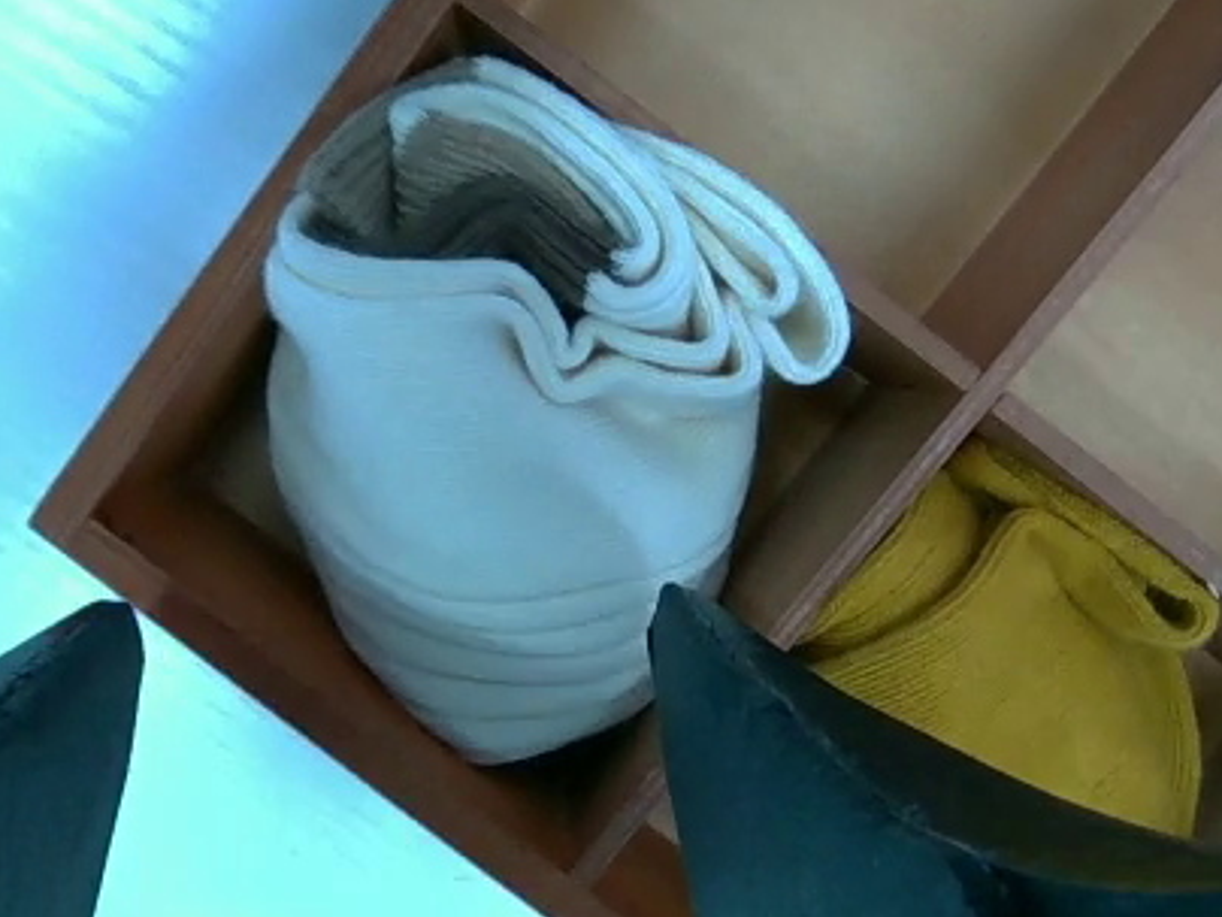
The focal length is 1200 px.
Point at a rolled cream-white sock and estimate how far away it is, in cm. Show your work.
Position in the image: (506, 461)
Edges: (360, 662), (646, 132)
Apparent size = √((646 - 360)² + (662 - 132)²) = 602 px
Real size ≈ 8.0 cm
Distance = focal length · real size / apparent size = 1200 · 8.0 / 602 = 15.9 cm
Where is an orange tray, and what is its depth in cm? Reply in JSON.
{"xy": [282, 667], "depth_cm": 15.7}
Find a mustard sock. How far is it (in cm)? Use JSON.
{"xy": [1020, 643], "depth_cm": 15.6}
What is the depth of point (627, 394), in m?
0.143
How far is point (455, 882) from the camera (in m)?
0.213
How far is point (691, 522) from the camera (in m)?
0.153
